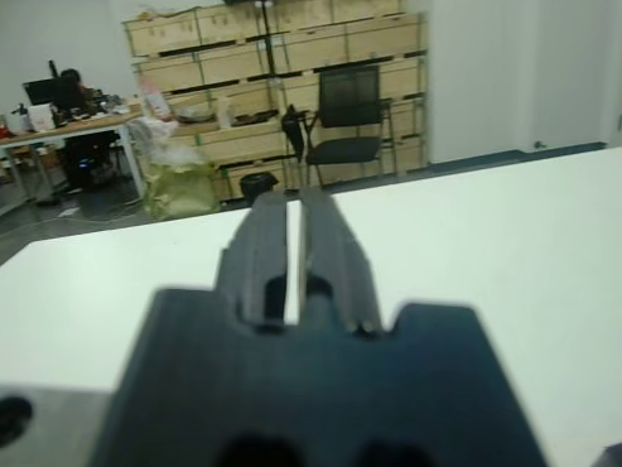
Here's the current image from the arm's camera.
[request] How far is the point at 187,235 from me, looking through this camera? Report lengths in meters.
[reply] About 0.611 meters
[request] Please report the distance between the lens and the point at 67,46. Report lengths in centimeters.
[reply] About 337.2 centimeters
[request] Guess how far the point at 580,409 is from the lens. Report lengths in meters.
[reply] About 0.256 meters
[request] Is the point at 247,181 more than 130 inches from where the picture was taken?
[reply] No
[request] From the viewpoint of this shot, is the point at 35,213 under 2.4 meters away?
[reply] No
